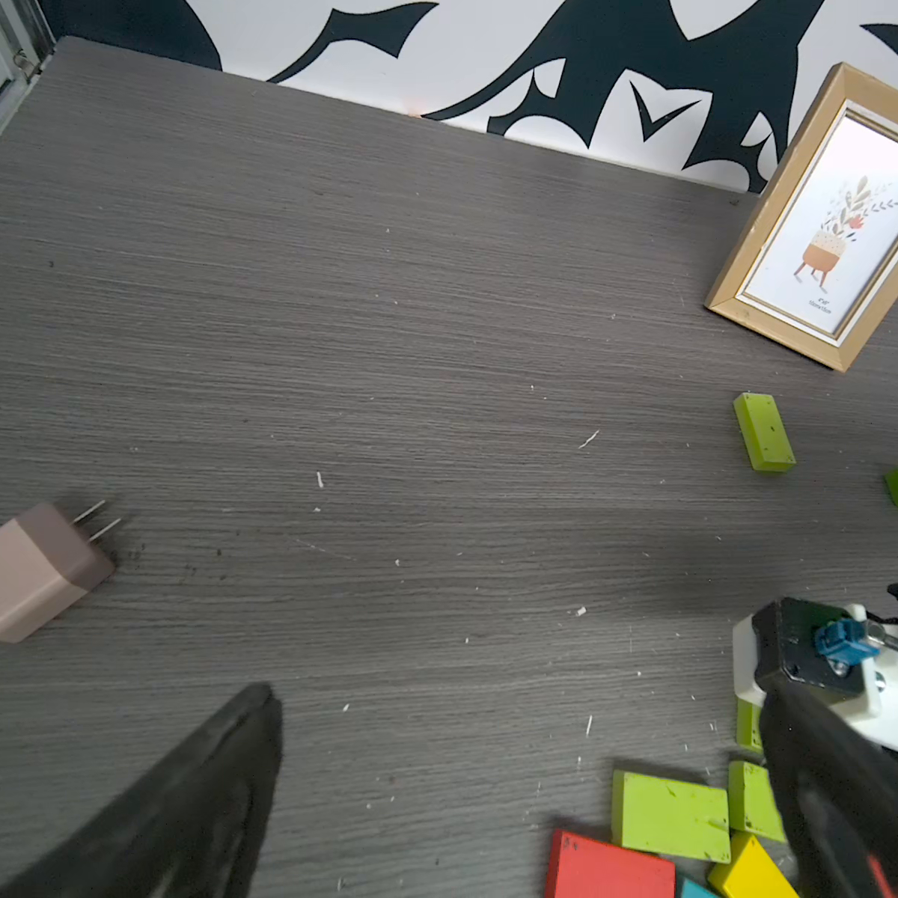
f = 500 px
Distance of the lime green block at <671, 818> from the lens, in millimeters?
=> around 252 millimeters
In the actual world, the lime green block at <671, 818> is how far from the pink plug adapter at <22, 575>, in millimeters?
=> around 323 millimeters
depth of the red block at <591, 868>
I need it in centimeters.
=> around 23.4 centimeters
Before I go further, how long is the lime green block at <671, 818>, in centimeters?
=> around 6.1 centimeters
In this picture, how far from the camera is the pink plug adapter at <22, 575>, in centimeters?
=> around 22.3 centimeters
